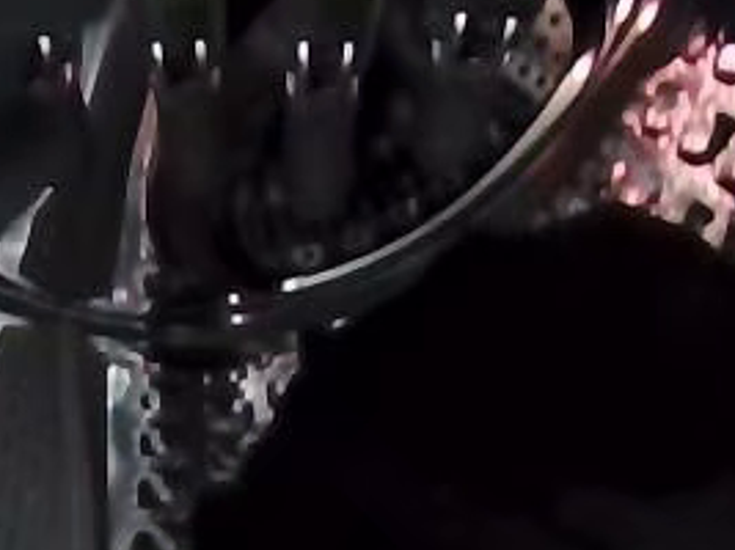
In camera coordinates, pixel (1, 17) has a depth of 2.0 inches.
The camera is separated from pixel (312, 108) by 6.6 inches.
The Euclidean distance from pixel (436, 92) to pixel (428, 100) measures 0.1 inches.
